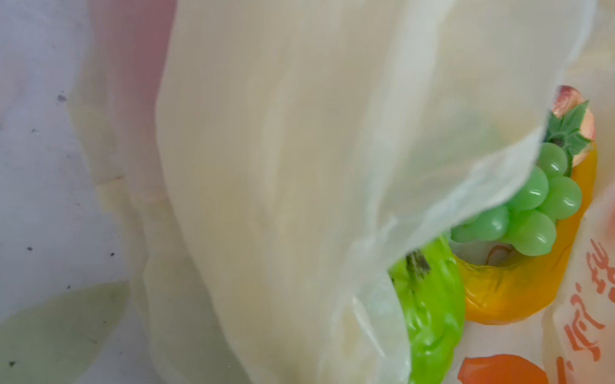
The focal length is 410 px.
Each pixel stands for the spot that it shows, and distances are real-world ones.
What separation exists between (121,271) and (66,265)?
0.049 feet

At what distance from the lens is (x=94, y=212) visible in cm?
13.5

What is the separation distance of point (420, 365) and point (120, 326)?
94 millimetres

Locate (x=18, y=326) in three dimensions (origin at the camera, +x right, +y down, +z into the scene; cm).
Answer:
(-8.0, 3.5, 12.3)

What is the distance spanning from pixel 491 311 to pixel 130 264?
15.0 cm

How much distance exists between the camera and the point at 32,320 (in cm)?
12.4

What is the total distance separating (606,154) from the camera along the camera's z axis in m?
0.218

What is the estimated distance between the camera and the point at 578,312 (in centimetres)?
18.3

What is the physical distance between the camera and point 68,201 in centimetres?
13.2

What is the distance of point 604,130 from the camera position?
0.726ft

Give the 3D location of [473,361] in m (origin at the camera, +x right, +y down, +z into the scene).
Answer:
(0.074, 0.070, 0.177)

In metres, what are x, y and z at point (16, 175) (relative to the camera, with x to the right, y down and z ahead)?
(-0.083, -0.004, 0.126)

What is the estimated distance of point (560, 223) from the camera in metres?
0.192

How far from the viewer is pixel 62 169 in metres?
0.132

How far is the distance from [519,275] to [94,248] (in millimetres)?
176

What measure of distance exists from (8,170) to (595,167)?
0.849 ft

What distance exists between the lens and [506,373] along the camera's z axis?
0.175m
